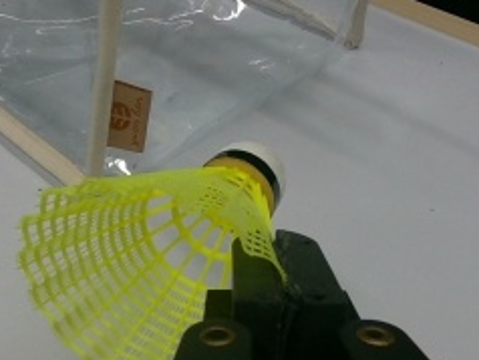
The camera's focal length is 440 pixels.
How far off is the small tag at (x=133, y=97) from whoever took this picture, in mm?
196 mm.
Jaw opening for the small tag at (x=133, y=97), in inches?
0.7 in.
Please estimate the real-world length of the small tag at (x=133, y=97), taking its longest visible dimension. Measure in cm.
2.9 cm.
